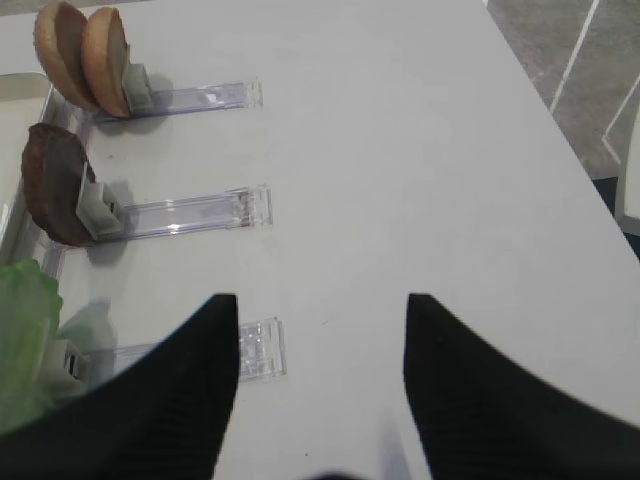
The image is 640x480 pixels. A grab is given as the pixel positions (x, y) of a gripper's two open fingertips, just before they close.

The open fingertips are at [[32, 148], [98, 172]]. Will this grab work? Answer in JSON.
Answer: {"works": true}

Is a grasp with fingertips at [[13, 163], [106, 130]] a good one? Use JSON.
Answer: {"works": true}

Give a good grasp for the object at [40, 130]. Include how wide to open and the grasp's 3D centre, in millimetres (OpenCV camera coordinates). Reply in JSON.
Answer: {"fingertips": [[7, 209], [99, 152]], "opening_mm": 71, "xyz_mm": [-189, -32, 348]}

